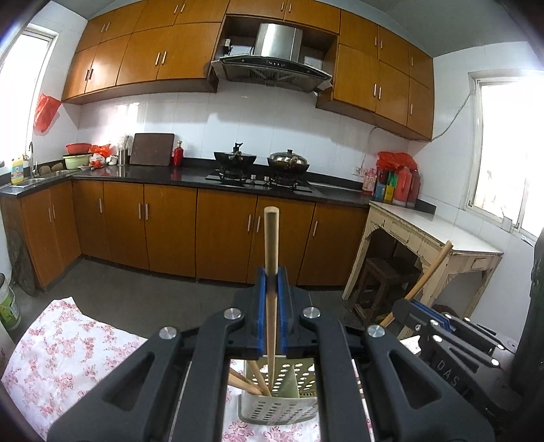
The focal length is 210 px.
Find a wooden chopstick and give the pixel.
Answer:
(272, 245)

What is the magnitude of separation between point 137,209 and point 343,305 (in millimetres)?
1637

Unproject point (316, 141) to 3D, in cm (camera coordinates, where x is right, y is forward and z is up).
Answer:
(40.1, 173.3, 71.8)

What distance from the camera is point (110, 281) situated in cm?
118.7

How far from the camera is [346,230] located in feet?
4.658

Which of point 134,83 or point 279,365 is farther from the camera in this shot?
point 134,83

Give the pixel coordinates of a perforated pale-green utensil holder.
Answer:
[292, 405]

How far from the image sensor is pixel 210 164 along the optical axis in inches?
66.42

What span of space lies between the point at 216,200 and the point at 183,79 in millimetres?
931

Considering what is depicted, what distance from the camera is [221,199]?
1254mm

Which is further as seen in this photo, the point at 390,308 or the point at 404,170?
the point at 404,170

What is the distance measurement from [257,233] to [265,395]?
119.9 cm

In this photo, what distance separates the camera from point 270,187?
1.331 m

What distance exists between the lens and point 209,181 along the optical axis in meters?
1.269

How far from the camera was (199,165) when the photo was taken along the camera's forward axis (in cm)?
167.6

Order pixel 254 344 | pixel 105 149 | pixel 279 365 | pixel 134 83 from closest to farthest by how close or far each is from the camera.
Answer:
pixel 254 344, pixel 279 365, pixel 134 83, pixel 105 149

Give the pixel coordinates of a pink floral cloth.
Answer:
(68, 354)

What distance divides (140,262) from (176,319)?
57.3cm

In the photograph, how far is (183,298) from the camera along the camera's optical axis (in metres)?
1.269

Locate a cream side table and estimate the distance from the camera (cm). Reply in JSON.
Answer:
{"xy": [435, 238], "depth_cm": 71.3}

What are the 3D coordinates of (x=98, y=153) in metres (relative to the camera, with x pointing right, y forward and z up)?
(-1.631, 1.382, 0.642)
